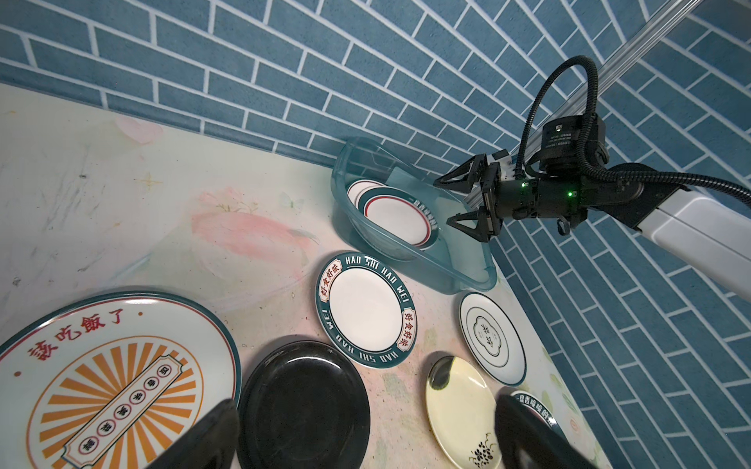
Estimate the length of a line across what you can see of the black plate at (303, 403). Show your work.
True size: about 14.6 cm
Opposite edges: (240, 404), (368, 404)
Apparent size = 368 - 240 = 128 px
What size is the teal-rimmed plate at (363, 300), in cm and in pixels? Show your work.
True size: about 18.1 cm
Opposite edges: (335, 256), (396, 364)
Apparent size = sqrt((396 - 335)^2 + (364 - 256)^2) = 124 px
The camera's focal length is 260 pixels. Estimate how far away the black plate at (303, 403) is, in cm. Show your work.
Distance from the camera = focal length * true size / apparent size = 260 * 14.6 / 128 = 29.7 cm
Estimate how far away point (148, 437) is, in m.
0.228
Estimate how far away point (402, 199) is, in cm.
59.5
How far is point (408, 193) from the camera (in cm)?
61.2
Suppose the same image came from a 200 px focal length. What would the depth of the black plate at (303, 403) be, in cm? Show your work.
Distance from the camera = focal length * true size / apparent size = 200 * 14.6 / 128 = 22.8 cm
